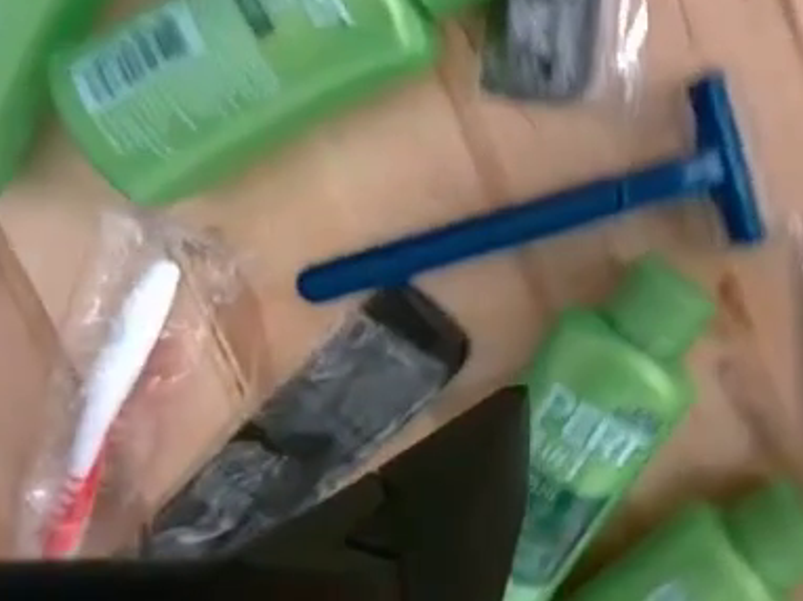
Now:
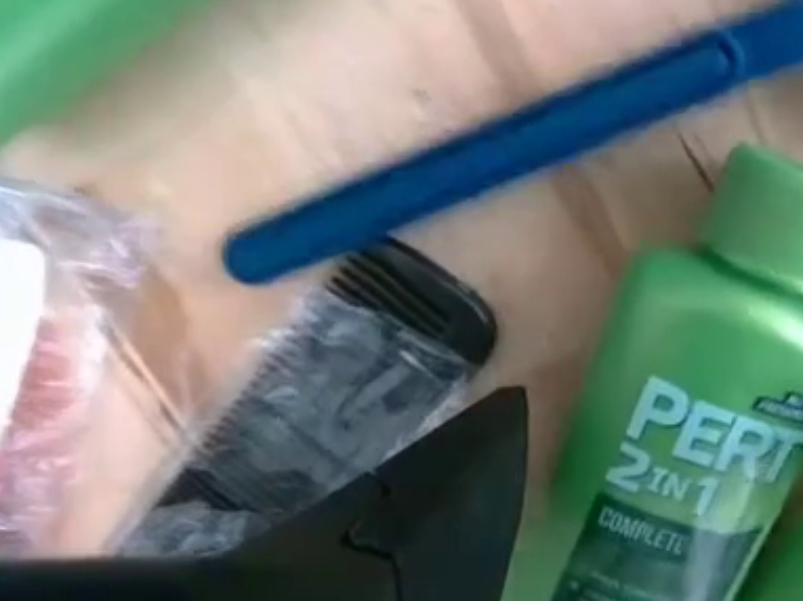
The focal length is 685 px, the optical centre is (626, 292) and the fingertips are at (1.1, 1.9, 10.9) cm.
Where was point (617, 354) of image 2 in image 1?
[541, 372]
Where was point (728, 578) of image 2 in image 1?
[584, 526]
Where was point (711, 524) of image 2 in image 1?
[575, 488]
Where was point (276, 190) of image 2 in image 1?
[336, 243]
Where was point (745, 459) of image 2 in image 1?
[604, 447]
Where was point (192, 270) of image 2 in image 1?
[274, 289]
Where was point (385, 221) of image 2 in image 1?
[405, 270]
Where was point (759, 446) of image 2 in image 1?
[615, 440]
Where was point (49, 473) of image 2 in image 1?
[158, 417]
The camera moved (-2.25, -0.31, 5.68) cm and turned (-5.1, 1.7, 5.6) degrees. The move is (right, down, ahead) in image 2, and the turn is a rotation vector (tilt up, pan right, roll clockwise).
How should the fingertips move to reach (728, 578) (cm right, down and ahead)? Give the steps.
Same point in image 1: (584, 526)
Lens distortion: small
With the camera's turn undone = (584, 526) rotated by (5.1, -1.7, -5.6) degrees = (585, 464)
Parallax in x = 585 - 728 = -143 px
Pixels from centre = 585 - 626 = -41 px
Depth = (focal length × move right - pixels from centre × move ahead) / parallax = (685 × (-2.25) - (-41) × 5.68) / (-143) = (-1541.25 - (-232.88)) / (-143) = -1308.37 / (-143) = 9.1 cm
Right of the camera = (x - centre x) × depth / focal length = (728 - 626) × 9.1 / 685 = 1.4 cm
Down from the camera = (y - centre y) × depth / focal length = (578 - 292) × 9.1 / 685 = 3.8 cm
Offset = (right, down, depth) - fingertips = (1.4, 3.8, 9.1) - (1.1, 1.9, 10.9) = (0.3, 1.9, -1.8) cm
Would the fingertips close on that exact spot? maybe
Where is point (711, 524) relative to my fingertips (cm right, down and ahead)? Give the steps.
Same point in image 1: (575, 488)
Lens distortion: small
With the camera's turn undone = (575, 488) rotated by (5.1, -1.7, -5.6) degrees = (572, 429)
Parallax in x = 572 - 711 = -139 px
Pixels from centre = 572 - 626 = -54 px
Depth = (focal length × move right - pixels from centre × move ahead) / parallax = (685 × (-2.25) - (-54) × 5.68) / (-139) = (-1541.25 - (-306.72)) / (-139) = -1234.53 / (-139) = 8.9 cm
Right of the camera = (x - centre x) × depth / focal length = (711 - 626) × 8.9 / 685 = 1.1 cm
Down from the camera = (y - centre y) × depth / focal length = (524 - 292) × 8.9 / 685 = 3.0 cm
Offset = (right, down, depth) - fingertips = (1.1, 3.0, 8.9) - (1.1, 1.9, 10.9) = (0.0, 1.1, -2.0) cm
Would the fingertips close on that exact spot? yes
